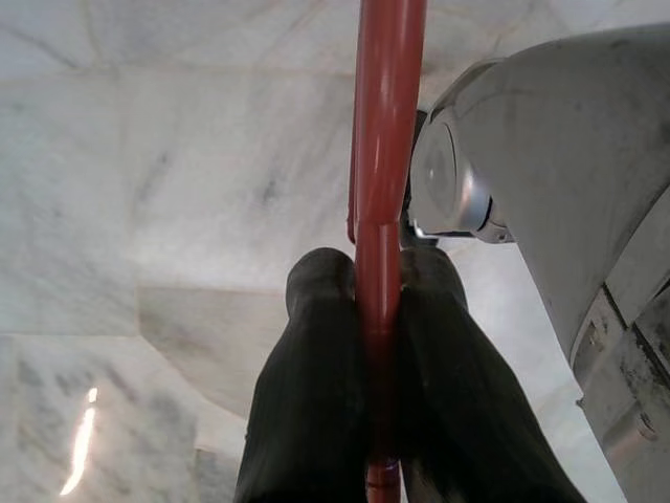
Range to point x=303, y=92? Measure in cm. -> 57 centimetres
Point x=244, y=163 vs point x=193, y=464: is the first one nearer the camera? Reply YES or NO. -> YES
Which of point x=73, y=86 and point x=446, y=280 is the camera farther from? -> point x=73, y=86
I want to know how far point x=250, y=320 is from the camera. Measure in cm. -> 65 centimetres
What's the range from the camera to point x=6, y=119? Measure in cm. -> 60 centimetres
How far is point x=244, y=163 located from point x=193, y=464? Measure in cm. -> 52 centimetres
